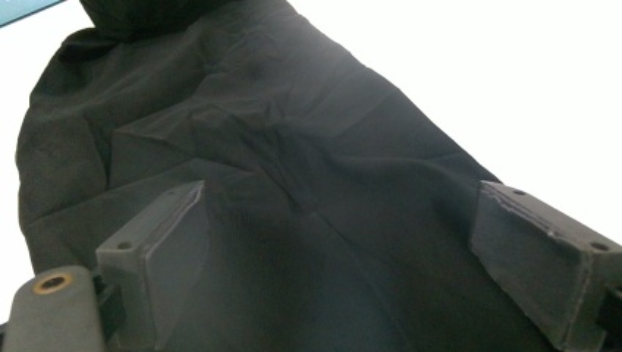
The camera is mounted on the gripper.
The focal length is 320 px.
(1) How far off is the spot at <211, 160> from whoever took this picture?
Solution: 0.172 meters
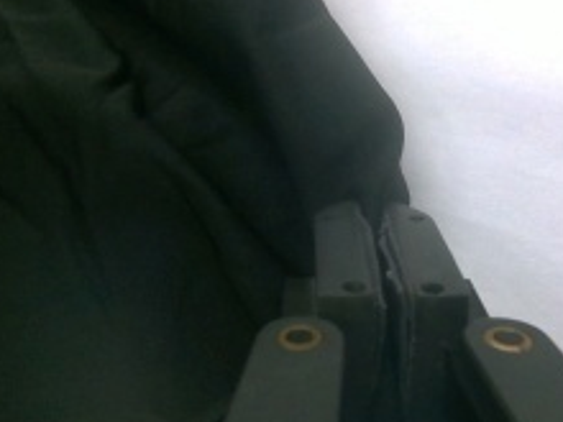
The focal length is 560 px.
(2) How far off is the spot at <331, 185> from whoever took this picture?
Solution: 0.123 meters
